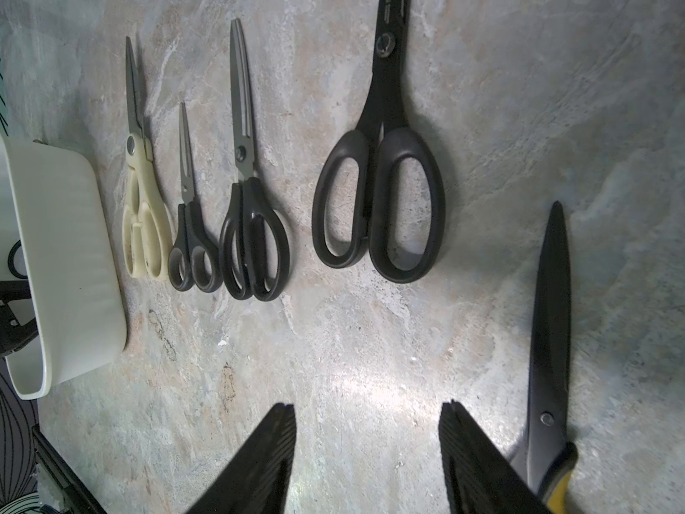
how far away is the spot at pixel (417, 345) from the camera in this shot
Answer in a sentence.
Looking through the camera, the spot at pixel (417, 345) is about 14.1 cm away.
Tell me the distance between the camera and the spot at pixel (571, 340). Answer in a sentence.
In camera coordinates, the spot at pixel (571, 340) has a depth of 10.6 cm.
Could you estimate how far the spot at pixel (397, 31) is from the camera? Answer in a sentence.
The spot at pixel (397, 31) lies at roughly 12.5 cm from the camera.
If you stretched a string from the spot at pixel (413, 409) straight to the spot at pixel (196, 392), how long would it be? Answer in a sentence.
The direct distance between the spot at pixel (413, 409) and the spot at pixel (196, 392) works out to 20.4 cm.
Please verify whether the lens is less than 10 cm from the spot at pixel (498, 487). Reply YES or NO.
YES
